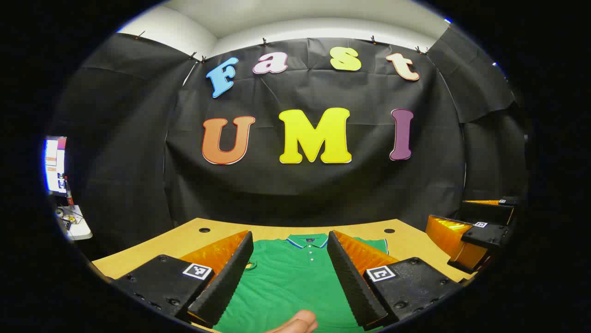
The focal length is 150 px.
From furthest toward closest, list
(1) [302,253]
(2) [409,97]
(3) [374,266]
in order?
1. (2) [409,97]
2. (1) [302,253]
3. (3) [374,266]

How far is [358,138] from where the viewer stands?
2.094 feet

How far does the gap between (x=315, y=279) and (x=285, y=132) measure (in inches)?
24.58

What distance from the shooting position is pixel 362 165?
63.4 centimetres

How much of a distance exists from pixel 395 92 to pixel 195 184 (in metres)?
1.314

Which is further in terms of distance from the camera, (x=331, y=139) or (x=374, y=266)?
(x=331, y=139)

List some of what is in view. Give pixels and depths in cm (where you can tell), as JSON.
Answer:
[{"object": "green short-sleeved polo shirt", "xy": [288, 277], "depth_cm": 25.9}, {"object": "light wooden tabletop", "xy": [148, 249]}]

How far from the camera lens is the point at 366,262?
79 millimetres

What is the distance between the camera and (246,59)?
650 millimetres

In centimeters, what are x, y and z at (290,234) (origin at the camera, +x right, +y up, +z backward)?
(-1.9, -31.1, -55.9)

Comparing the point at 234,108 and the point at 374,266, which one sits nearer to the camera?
the point at 374,266

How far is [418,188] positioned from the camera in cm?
60.7

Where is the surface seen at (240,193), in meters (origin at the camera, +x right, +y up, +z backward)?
(-0.260, -0.134, -0.658)

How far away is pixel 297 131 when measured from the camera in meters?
0.639

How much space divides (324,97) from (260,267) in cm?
79.7

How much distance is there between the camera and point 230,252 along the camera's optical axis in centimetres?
9.4

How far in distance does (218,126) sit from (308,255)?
75.1 cm

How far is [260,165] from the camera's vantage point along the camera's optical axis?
649 millimetres
